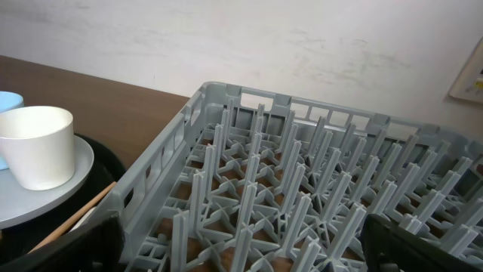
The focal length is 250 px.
Prompt: Which way, and how far, should the hand shift sideways to be centered on the wooden chopstick at <87, 205>? Roughly is fine.
Response: Probably 179 mm to the left.

Prompt: I want to know how far the wooden chopstick at <87, 205> is from the camera. Roughly is fine.
Response: Estimated at 285 mm.

